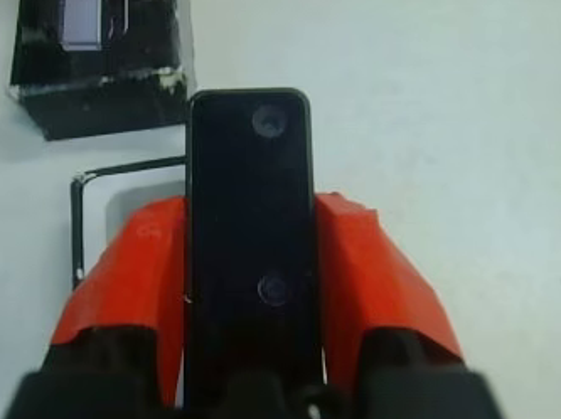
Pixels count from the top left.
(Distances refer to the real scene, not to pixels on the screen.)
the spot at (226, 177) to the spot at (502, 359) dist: 10 centimeters
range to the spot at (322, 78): 19 centimeters
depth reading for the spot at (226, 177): 11 centimeters
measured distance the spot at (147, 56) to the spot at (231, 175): 7 centimeters
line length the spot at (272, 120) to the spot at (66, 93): 8 centimeters
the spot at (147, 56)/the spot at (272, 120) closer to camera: The spot at (272, 120)
